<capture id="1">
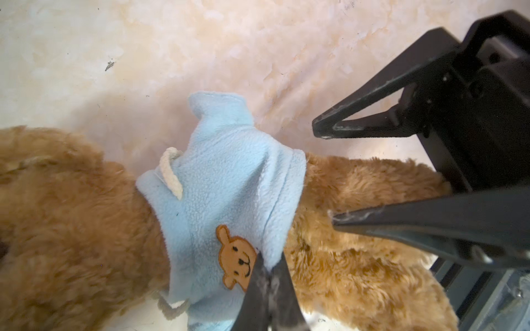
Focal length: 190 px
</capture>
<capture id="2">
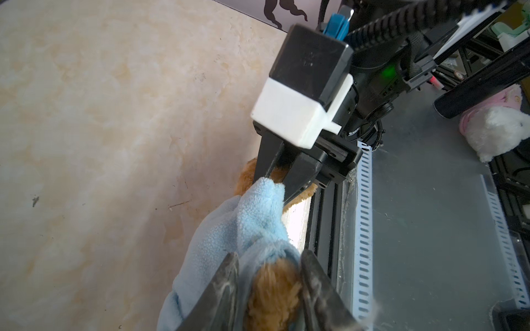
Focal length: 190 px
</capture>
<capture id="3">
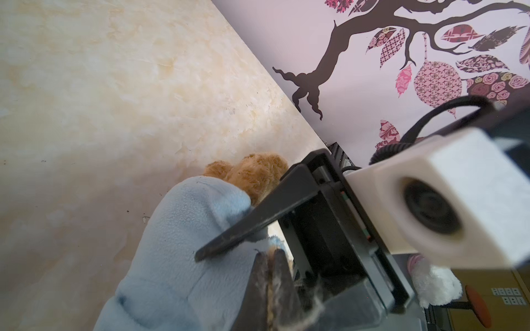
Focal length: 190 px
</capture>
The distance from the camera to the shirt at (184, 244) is twelve centimetres.
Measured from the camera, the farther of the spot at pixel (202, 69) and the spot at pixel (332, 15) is the spot at pixel (332, 15).
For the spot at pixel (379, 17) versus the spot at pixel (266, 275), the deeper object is the spot at pixel (379, 17).
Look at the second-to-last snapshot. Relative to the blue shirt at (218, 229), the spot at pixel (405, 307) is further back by nineteen centimetres.
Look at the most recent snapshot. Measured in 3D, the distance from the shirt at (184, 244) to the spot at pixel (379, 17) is sixty-five centimetres.
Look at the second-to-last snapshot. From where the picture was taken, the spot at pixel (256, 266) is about nine centimetres away.
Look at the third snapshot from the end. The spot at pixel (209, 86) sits twenty-three centimetres from the camera.
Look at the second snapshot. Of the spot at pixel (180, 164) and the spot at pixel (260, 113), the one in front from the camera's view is the spot at pixel (260, 113).
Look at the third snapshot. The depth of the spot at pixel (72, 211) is twenty centimetres.
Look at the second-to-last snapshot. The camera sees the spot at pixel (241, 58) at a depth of forty-six centimetres.
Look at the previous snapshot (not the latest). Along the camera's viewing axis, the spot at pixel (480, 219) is forty-four centimetres out.
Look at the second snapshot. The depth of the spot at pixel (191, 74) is forty-one centimetres.
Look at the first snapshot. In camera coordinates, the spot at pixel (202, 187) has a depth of eleven centimetres.
